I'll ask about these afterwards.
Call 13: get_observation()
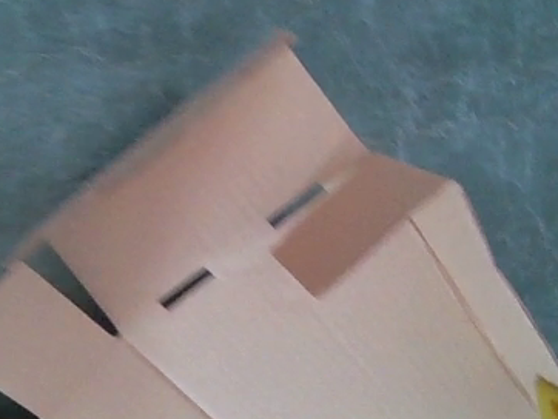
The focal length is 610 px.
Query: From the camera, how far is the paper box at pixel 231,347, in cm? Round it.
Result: 21 cm
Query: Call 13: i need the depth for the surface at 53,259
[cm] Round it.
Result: 21 cm
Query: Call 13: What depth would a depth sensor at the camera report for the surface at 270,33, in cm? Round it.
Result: 24 cm
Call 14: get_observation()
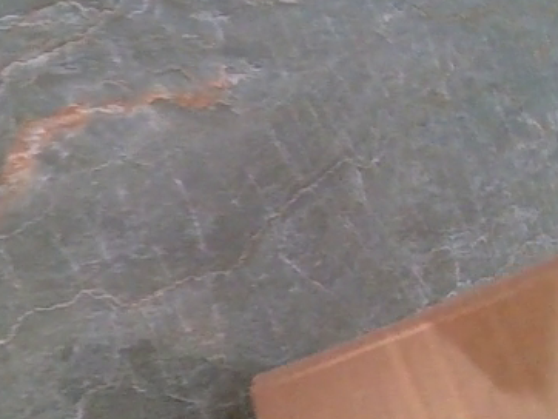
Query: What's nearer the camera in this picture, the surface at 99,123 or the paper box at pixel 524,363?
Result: the paper box at pixel 524,363
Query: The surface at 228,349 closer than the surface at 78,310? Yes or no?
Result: no
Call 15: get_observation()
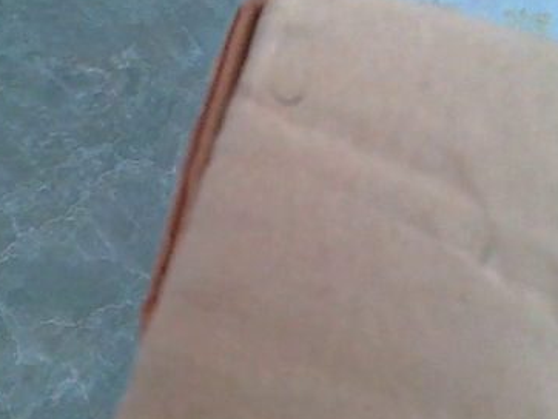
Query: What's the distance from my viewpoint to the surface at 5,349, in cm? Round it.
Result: 24 cm
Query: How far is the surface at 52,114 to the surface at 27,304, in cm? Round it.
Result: 11 cm
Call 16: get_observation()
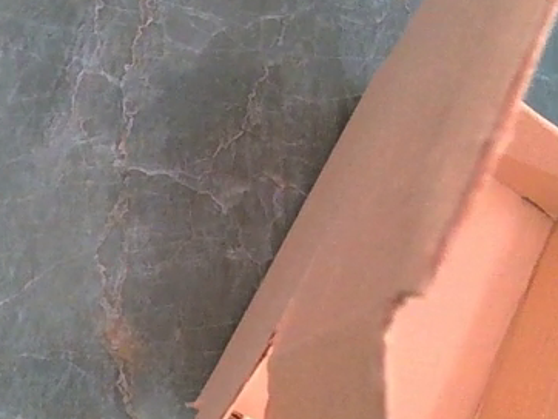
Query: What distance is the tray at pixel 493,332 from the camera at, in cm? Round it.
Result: 25 cm
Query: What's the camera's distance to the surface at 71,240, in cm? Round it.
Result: 20 cm
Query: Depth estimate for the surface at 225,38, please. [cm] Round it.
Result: 25 cm
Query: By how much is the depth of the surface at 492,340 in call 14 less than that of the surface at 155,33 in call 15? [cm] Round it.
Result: 29 cm
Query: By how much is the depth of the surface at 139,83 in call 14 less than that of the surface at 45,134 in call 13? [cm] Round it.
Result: 3 cm
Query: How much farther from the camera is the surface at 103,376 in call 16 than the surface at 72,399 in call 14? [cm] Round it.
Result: 6 cm
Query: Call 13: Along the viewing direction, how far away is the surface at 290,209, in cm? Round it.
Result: 19 cm
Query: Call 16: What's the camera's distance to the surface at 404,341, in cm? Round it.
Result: 24 cm
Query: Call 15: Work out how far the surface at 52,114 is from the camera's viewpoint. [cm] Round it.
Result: 32 cm
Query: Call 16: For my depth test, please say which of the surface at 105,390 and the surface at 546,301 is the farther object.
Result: the surface at 546,301
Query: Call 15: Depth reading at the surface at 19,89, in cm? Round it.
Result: 31 cm
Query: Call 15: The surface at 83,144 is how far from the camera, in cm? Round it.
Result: 32 cm
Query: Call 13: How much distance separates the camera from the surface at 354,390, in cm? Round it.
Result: 23 cm
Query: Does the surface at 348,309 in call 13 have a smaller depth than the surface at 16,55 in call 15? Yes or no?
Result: yes
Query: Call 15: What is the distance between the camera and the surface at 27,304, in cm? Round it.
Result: 25 cm
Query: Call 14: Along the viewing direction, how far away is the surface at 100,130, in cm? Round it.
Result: 16 cm
